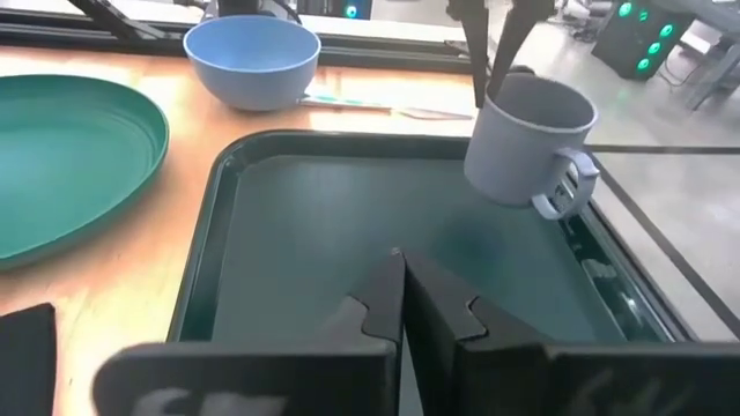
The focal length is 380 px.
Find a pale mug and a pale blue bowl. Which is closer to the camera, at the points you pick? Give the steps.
Pale mug: at (523, 155), depth ≈ 28.6 cm
Pale blue bowl: at (252, 52), depth ≈ 48.2 cm
Comparison: 28.6 < 48.2
Closer: pale mug
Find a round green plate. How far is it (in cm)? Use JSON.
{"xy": [83, 128], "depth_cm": 37.5}
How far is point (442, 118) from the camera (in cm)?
49.0
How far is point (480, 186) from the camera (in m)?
0.33
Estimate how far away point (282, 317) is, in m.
0.27
